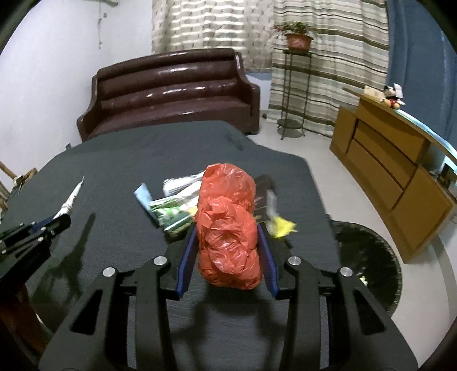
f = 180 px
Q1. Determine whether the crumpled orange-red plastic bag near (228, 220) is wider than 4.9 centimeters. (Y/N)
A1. N.

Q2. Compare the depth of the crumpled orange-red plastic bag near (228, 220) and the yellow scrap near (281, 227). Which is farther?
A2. The yellow scrap is deeper.

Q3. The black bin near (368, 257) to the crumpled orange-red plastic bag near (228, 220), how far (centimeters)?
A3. That's roughly 39.7 centimeters.

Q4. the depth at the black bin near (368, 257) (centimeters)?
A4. 28.7 centimeters from the camera.

